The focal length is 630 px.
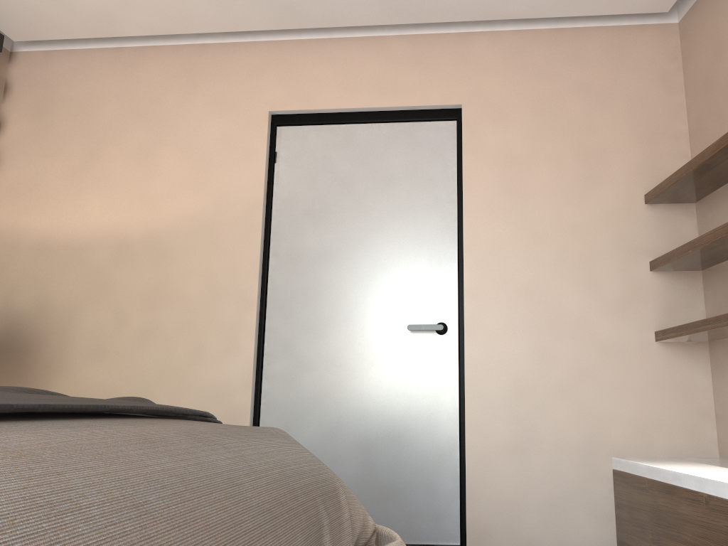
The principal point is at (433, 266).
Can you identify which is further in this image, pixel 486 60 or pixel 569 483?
pixel 486 60

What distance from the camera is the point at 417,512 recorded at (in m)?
2.81

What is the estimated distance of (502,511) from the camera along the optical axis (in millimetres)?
2734

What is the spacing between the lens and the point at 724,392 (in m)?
2.68

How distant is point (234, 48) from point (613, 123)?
201 centimetres

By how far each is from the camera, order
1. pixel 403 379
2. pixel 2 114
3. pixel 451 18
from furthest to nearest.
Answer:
pixel 2 114 > pixel 451 18 > pixel 403 379

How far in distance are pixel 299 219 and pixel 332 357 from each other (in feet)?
2.36

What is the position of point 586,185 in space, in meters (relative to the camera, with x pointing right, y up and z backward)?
(0.74, 0.39, -3.02)

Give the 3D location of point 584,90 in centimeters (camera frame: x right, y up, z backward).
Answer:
(76, 88, -312)

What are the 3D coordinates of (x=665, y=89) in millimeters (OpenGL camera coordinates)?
(1150, 875, -3093)

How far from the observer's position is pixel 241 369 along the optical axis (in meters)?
2.96

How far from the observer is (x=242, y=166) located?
3.18m

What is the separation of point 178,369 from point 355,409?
0.87 m

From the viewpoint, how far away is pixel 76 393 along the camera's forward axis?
2.99 m

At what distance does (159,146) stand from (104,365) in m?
1.14

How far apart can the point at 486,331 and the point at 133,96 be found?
7.34 ft

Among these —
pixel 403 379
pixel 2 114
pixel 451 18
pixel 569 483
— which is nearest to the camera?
pixel 569 483

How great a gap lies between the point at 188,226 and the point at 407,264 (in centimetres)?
112

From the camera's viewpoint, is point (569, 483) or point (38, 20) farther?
point (38, 20)

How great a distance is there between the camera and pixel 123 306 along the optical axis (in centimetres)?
307

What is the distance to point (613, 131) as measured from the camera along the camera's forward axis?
3.07m

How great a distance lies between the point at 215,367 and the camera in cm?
297

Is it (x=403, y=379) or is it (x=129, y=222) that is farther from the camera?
(x=129, y=222)
